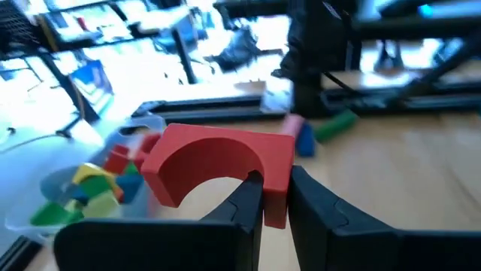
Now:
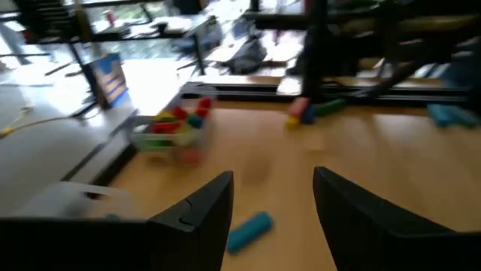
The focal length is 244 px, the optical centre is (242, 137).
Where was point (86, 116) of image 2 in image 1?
[72, 131]
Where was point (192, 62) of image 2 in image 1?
[180, 59]
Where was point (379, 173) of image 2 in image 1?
hidden
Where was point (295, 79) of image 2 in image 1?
[284, 85]
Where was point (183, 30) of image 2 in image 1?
[157, 30]
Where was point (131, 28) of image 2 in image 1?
[103, 32]
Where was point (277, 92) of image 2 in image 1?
[261, 109]
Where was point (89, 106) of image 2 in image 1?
[74, 121]
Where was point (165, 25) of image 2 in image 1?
[137, 26]
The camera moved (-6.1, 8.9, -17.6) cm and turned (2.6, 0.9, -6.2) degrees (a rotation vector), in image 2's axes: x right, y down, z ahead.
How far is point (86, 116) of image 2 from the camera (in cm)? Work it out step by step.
Match in image 1: (72, 131)
Lens distortion: small
Without the rotation = (72, 131) rotated by (-2.6, -0.9, 6.2) degrees = (68, 123)
Parallax in x = 68 − 86 = -18 px
Pixels from centre = 68 − 242 = -174 px
Depth = (focal length × move right − pixels from centre × move ahead) ÷ parallax = (244 × (-6.1) − (-174) × (-17.6)) ÷ (-18) = (-1488.4 − 3062.4) ÷ (-18) = -4550.8 ÷ (-18) = 252.8 cm
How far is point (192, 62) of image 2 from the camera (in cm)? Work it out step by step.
Match in image 1: (180, 59)
Lens distortion: small
Without the rotation = (180, 59) rotated by (-2.6, -0.9, 6.2) degrees = (185, 64)
Parallax in x = 185 − 192 = -7 px, too small to triangulate
Depth ≈ 337.0 cm
